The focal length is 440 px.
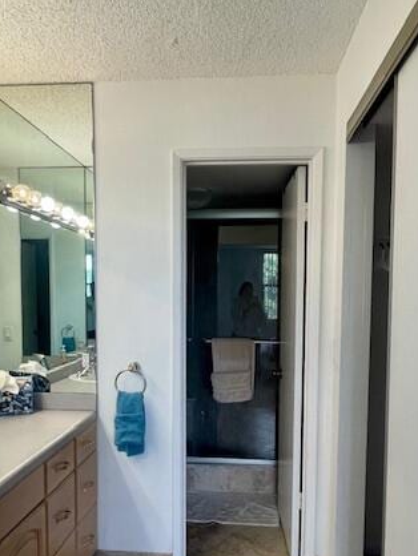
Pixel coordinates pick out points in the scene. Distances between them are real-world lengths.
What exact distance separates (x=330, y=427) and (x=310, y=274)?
2.47 ft

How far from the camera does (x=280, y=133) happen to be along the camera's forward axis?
2.22m

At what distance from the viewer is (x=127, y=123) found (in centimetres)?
229

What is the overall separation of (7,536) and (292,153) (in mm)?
1976

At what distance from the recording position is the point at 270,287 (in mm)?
3588

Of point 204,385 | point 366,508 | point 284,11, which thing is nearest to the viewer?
point 284,11

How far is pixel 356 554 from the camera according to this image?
1841 millimetres

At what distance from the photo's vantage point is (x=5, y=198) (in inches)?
92.4

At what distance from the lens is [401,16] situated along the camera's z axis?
1.33 meters

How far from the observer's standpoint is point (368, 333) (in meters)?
1.93

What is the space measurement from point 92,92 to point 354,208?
4.60 feet

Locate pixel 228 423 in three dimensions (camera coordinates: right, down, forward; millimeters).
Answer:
(159, 1201, 3459)

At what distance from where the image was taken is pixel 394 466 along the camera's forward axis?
121 cm

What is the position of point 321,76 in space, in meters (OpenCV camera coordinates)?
(0.53, -0.94, 2.22)

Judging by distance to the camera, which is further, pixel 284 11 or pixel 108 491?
pixel 108 491

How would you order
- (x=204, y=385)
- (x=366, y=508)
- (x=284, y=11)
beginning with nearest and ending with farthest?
(x=284, y=11) < (x=366, y=508) < (x=204, y=385)

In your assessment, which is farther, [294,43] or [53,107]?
[53,107]

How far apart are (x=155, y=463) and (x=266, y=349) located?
1.56 m

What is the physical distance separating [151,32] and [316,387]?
5.60 ft

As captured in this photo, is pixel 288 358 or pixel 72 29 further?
pixel 288 358

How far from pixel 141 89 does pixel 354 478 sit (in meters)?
2.11

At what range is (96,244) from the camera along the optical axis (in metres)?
2.26

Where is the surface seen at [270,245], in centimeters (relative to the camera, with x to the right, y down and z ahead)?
(51, -25, 364)
